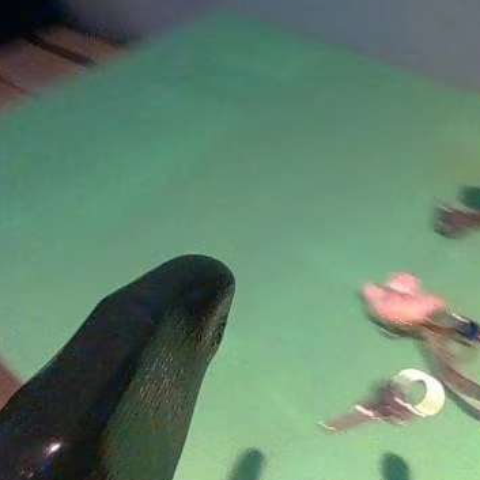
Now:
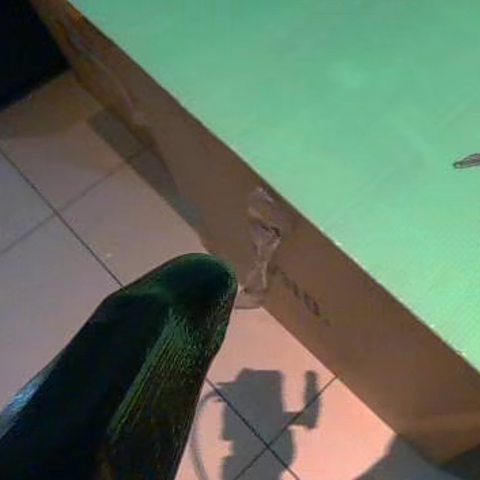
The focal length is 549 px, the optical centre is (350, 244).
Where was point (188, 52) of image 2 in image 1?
[55, 340]
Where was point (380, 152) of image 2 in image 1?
[249, 430]
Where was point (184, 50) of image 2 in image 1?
[51, 339]
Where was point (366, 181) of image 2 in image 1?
[235, 467]
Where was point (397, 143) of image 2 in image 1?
[267, 416]
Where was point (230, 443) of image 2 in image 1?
out of view
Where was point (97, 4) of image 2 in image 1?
out of view
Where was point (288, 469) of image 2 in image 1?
out of view
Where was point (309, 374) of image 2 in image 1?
out of view
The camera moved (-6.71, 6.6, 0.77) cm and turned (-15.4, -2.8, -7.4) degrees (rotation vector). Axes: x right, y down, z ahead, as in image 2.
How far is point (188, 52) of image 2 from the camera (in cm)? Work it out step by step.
Same point in image 1: (55, 340)
Lens distortion: small
Without the rotation = (55, 340) rotated by (15.4, 2.8, 7.4) degrees = (89, 155)
Parallax in y = 155 - 52 = 103 px
Pixels from centre = 155 - 244 = -89 px
Depth = (focal length × move down - pixels from centre × move ahead) / parallax = (549 × 6.6 - (-89) × 0.77) / 103 = (3623.4 - (-68.53)) / 103 = 3691.93 / 103 = 35.8 cm
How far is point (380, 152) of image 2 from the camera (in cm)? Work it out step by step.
Same point in image 1: (249, 430)
Lens distortion: small
Without the rotation = (249, 430) rotated by (15.4, 2.8, 7.4) degrees = (268, 264)
Parallax in x = 268 - 380 = -112 px
Pixels from centre = 268 - 350 = -82 px
Depth = (focal length × move right - pixels from centre × move ahead) / parallax = (549 × (-6.71) - (-82) × 0.77) / (-112) = (-3683.79 - (-63.14)) / (-112) = -3620.65 / (-112) = 32.3 cm
